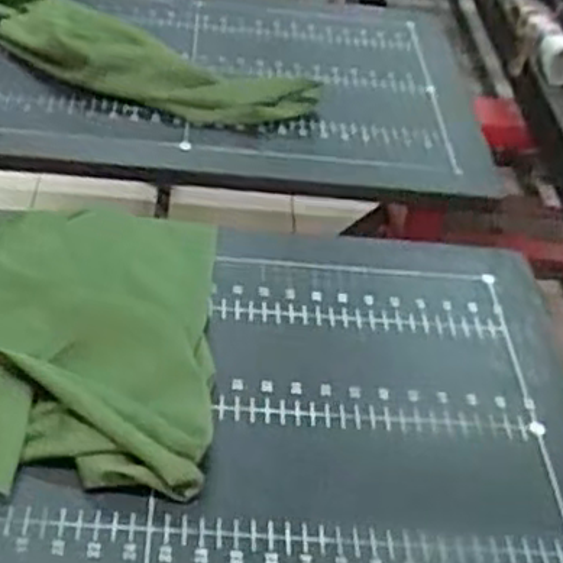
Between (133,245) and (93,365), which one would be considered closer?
(93,365)

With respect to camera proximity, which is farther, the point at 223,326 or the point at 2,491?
the point at 223,326

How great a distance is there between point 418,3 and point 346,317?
0.60 metres

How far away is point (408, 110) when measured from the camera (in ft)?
3.13

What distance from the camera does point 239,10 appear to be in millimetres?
1041

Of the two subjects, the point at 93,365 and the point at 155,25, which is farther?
the point at 155,25

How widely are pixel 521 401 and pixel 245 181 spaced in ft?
1.02

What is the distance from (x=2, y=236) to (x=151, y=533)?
0.27 m

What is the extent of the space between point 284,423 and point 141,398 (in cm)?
9.7

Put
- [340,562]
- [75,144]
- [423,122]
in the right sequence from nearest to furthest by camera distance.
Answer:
1. [340,562]
2. [75,144]
3. [423,122]

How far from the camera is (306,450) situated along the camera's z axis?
60.9cm

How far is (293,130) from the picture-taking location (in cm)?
88.7

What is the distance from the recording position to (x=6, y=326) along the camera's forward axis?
0.63 m

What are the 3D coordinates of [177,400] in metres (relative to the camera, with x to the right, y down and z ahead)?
(-0.064, 0.073, 0.584)

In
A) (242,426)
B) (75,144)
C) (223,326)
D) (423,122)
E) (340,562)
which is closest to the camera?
(340,562)

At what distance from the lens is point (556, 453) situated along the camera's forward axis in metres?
0.64

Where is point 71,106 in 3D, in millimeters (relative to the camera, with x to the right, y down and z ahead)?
(-193, -161, 870)

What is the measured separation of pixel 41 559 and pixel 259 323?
0.24 meters

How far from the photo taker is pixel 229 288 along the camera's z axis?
707mm

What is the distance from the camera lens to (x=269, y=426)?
24.18 inches

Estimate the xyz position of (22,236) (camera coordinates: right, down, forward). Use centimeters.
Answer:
(-19.3, -3.3, 70.1)

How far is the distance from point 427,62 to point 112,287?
0.52m

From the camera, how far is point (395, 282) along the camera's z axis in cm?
74.0
